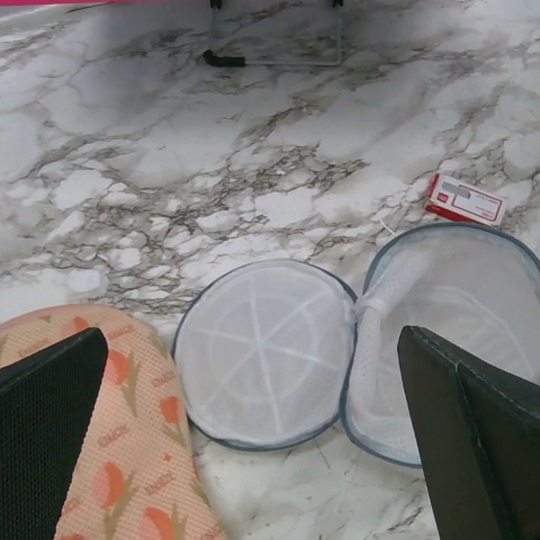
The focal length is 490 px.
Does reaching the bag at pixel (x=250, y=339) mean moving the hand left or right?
Left.
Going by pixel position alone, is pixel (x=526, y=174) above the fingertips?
Yes.
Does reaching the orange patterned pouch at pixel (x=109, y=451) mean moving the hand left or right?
Left.
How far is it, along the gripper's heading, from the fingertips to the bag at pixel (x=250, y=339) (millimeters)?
129 millimeters.
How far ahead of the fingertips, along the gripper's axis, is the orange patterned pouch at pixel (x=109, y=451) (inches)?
1.7 inches.
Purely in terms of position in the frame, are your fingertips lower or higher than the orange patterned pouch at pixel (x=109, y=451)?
Higher.
